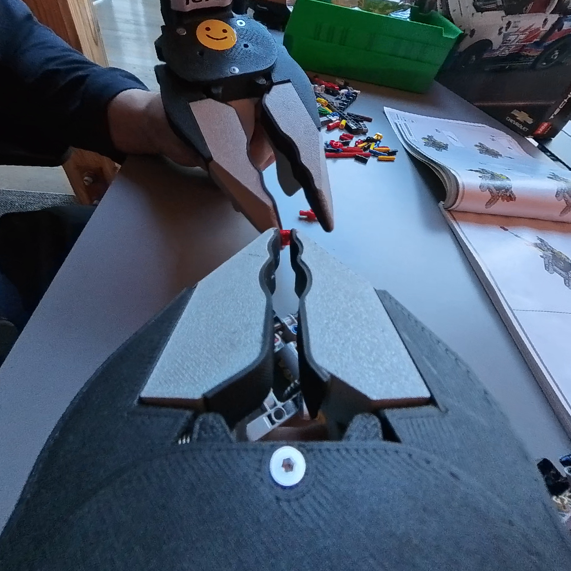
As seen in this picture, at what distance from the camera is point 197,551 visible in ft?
0.146

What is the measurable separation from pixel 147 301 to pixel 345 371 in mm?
168

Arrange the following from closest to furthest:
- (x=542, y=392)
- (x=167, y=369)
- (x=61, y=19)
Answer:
(x=167, y=369)
(x=542, y=392)
(x=61, y=19)

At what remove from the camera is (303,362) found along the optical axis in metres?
0.079

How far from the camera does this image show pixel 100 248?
22.2cm

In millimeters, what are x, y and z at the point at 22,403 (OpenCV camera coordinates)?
(-133, 59, 158)

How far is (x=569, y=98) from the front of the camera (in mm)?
432

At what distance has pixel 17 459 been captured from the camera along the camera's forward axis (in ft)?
0.474

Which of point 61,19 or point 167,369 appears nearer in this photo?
point 167,369

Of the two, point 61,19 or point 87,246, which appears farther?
point 61,19

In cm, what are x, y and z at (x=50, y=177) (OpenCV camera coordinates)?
(-101.8, -47.4, 126.3)

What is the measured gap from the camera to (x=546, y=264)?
0.905 ft

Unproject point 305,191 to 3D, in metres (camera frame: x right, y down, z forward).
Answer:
(0.012, -0.059, 0.181)

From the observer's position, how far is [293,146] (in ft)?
0.579

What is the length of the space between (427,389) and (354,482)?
0.093ft

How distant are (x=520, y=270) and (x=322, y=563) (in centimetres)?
30.8

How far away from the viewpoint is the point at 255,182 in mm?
166

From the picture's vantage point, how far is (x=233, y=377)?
0.070 m

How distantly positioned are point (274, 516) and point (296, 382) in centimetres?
11.2

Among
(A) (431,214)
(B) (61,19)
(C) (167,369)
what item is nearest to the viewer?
(C) (167,369)

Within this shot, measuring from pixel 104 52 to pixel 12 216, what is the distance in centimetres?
89.0

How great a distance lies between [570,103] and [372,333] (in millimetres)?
626
